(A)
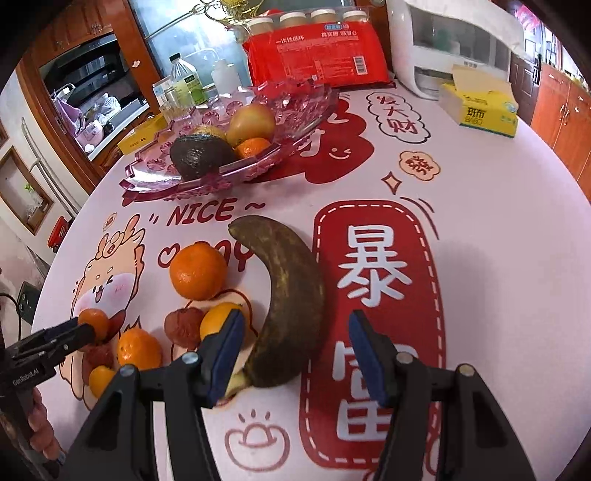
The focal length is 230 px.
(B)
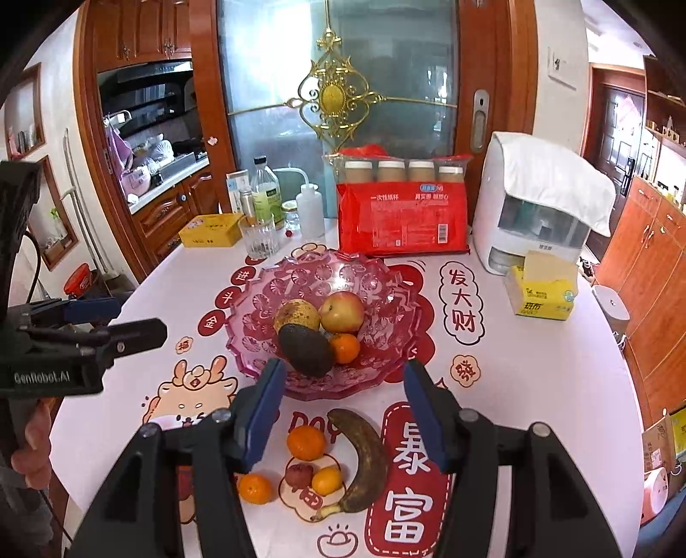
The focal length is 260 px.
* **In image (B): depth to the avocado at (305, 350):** 314 millimeters
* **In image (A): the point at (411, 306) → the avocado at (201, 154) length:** 216 millimeters
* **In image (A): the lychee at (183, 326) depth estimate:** 136 millimeters
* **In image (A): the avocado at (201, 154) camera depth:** 182 millimeters
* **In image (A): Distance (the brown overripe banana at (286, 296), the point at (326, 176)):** 146 millimeters
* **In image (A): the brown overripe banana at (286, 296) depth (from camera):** 128 millimeters
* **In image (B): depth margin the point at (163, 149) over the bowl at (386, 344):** 850 millimeters
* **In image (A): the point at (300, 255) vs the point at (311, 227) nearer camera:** the point at (300, 255)
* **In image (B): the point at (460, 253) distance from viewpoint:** 563 millimeters
